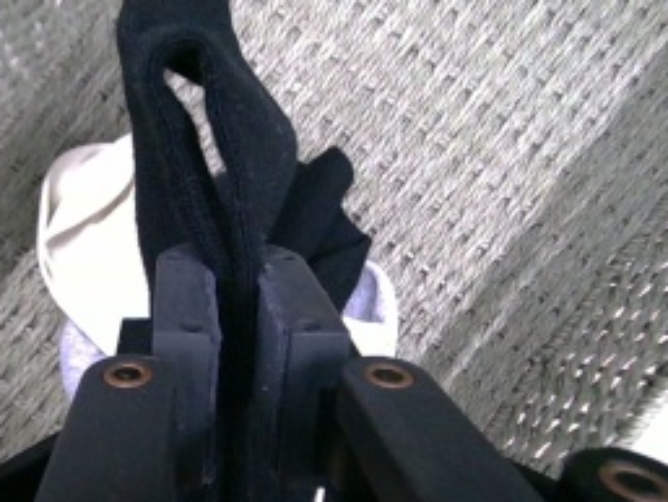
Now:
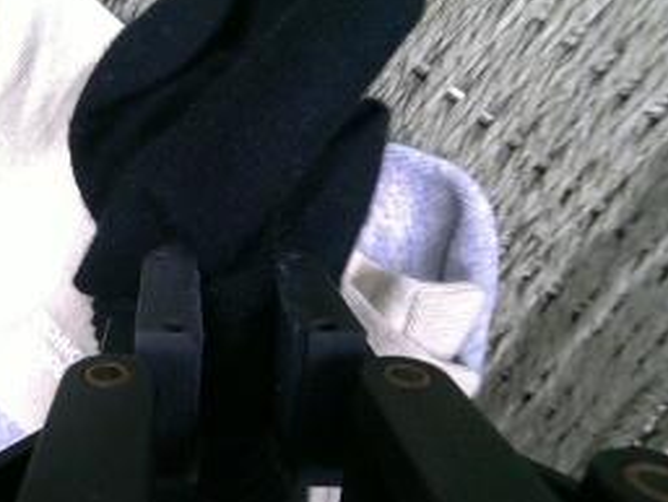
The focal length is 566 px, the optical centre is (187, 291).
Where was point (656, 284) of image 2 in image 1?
[496, 344]
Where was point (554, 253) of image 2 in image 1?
[436, 321]
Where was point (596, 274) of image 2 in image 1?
[461, 336]
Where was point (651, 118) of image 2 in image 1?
[482, 249]
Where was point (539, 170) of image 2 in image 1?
[423, 272]
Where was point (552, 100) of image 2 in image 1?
[428, 235]
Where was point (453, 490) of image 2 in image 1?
on the gripper
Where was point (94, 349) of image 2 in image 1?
hidden
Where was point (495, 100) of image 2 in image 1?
[397, 233]
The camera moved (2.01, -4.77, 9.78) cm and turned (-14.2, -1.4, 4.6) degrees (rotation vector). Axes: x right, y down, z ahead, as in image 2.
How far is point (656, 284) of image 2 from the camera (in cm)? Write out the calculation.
Match in image 1: (496, 344)
Lens distortion: small
Corrected for the turn = (496, 344) rotated by (14.2, 1.4, -4.6) degrees = (516, 176)
Disparity in x = 516 − 656 = -140 px
Pixels from centre = 516 − 187 = 329 px
Depth = (focal length × move right − pixels from centre × move ahead) ÷ disparity = (566 × 2.01 − 329 × 9.78) ÷ (-140) = (1137.66 − 3217.62) ÷ (-140) = -2079.96 ÷ (-140) = 14.9 cm
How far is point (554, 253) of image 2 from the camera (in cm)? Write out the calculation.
Match in image 1: (436, 321)
Lens distortion: small
Corrected for the turn = (436, 321) rotated by (14.2, 1.4, -4.6) degrees = (454, 157)
Disparity in x = 454 − 554 = -100 px
Pixels from centre = 454 − 187 = 267 px
Depth = (focal length × move right − pixels from centre × move ahead) ÷ disparity = (566 × 2.01 − 267 × 9.78) ÷ (-100) = (1137.66 − 2611.26) ÷ (-100) = -1473.6 ÷ (-100) = 14.7 cm
